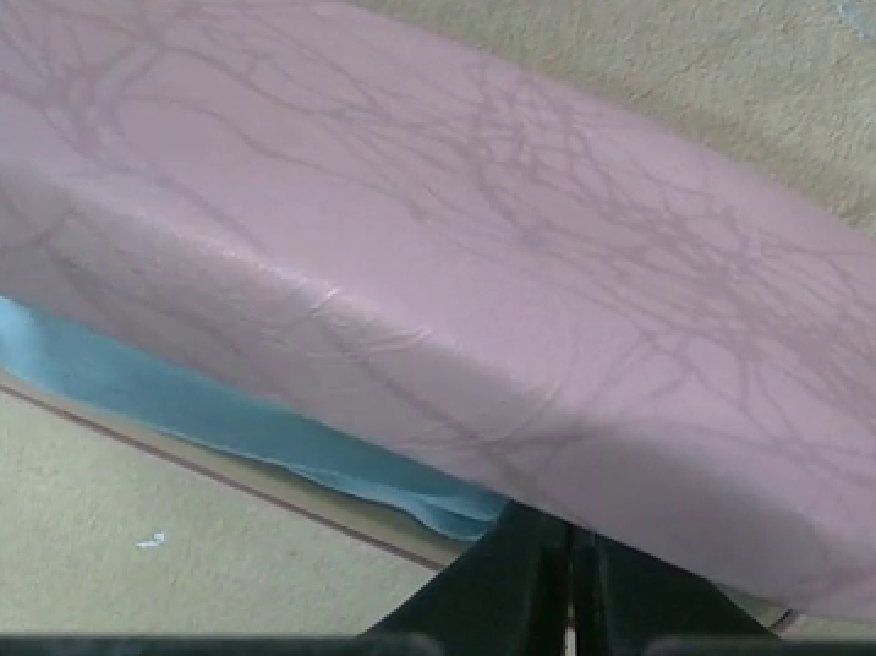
(1) Is the target, the pink case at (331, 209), left or right of where the fingers are?
Solution: left
